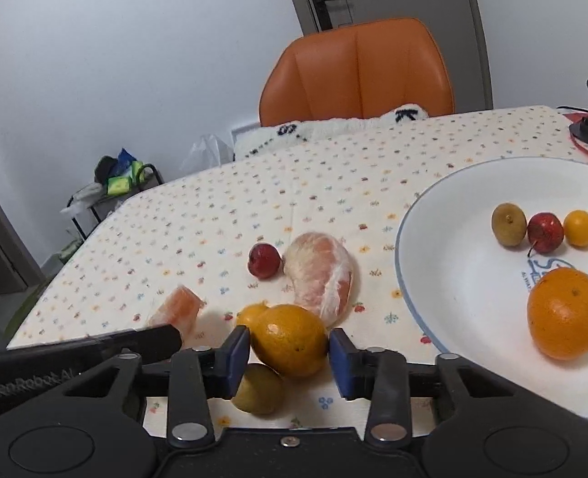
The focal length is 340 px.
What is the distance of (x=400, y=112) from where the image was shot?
0.612 metres

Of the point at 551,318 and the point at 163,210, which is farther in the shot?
the point at 163,210

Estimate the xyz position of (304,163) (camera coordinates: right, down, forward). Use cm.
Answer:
(1.4, -9.5, 41.6)

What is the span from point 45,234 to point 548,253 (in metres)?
2.937

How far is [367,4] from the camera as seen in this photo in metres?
1.276

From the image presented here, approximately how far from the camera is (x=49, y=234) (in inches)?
85.68

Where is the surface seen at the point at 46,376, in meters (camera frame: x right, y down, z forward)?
(-0.081, 0.044, 0.082)

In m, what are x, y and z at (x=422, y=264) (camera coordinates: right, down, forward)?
(0.069, 0.013, 0.172)

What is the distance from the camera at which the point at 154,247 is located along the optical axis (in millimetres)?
348

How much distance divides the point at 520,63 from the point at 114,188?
2.066 metres

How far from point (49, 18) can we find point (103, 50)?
507mm

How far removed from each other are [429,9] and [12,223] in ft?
10.108

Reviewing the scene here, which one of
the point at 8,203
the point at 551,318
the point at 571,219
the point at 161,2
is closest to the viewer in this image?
the point at 551,318

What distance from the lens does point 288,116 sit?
79.1 centimetres

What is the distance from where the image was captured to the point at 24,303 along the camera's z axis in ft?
6.511

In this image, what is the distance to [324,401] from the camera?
0.152 metres

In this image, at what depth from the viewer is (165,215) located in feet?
1.356

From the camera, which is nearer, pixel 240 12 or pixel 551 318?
pixel 551 318

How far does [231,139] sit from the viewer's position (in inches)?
67.05

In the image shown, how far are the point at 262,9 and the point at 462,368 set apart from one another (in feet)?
5.570

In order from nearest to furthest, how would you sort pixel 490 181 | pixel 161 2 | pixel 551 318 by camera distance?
pixel 551 318
pixel 490 181
pixel 161 2

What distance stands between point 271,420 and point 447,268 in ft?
0.420
